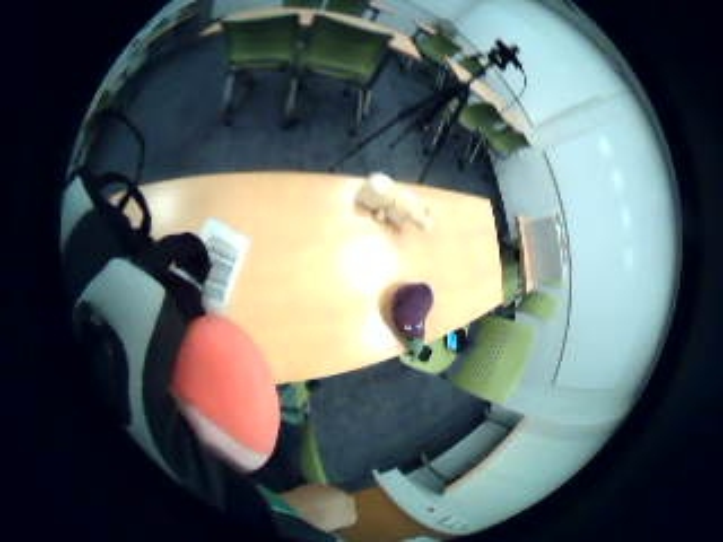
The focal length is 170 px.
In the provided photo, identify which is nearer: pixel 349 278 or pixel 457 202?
pixel 349 278

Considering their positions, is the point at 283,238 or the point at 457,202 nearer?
the point at 283,238

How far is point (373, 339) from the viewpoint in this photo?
0.351 meters

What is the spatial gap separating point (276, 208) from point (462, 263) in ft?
1.643

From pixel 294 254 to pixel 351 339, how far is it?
0.676 ft

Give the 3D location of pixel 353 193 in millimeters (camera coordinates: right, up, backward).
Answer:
(-29, 146, -349)

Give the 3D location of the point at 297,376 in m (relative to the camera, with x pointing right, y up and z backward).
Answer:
(-0.141, -0.233, -0.287)

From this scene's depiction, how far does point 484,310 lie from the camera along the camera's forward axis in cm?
51.4

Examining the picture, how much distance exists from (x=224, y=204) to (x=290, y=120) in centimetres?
117.7

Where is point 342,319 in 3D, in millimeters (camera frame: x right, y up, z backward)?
(-49, -117, -329)

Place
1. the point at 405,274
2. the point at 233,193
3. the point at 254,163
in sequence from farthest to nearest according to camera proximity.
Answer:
the point at 254,163 > the point at 405,274 > the point at 233,193

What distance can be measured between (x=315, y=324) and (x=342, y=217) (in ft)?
0.714

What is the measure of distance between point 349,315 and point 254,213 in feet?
0.887

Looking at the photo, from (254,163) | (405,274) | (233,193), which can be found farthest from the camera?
(254,163)

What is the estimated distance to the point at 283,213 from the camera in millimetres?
295

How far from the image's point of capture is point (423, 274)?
411mm

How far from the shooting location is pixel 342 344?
1.068 ft

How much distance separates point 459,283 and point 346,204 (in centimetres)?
38.4

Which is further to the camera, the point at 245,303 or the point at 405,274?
the point at 405,274

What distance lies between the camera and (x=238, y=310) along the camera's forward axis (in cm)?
25.6

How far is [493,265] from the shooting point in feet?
1.800

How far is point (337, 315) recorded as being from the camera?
32.6 centimetres

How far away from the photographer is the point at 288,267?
296 mm
